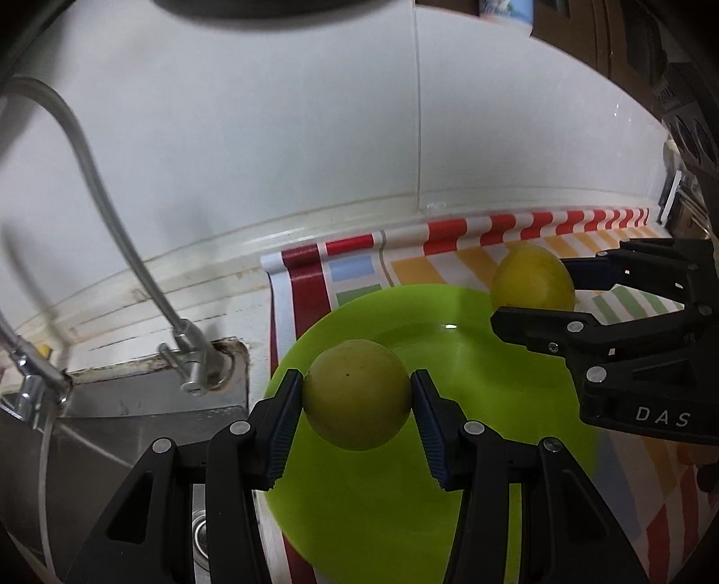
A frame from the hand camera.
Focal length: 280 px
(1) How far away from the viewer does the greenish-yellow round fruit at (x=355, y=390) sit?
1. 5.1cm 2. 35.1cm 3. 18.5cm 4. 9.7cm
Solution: 4. 9.7cm
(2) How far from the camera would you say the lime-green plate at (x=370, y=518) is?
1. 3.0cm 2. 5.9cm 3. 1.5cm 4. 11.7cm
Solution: 4. 11.7cm
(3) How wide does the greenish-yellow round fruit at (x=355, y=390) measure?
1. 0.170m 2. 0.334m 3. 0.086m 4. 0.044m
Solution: 4. 0.044m
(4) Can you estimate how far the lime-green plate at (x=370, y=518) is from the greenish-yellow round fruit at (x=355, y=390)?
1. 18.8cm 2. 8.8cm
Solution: 2. 8.8cm
